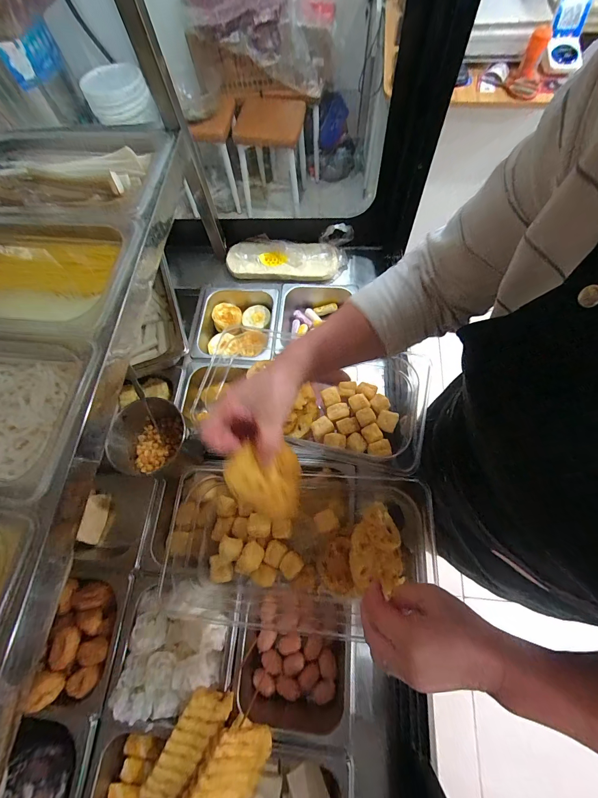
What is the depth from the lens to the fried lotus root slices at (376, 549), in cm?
43.1
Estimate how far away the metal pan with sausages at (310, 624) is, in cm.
43.0
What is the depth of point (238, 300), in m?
0.612
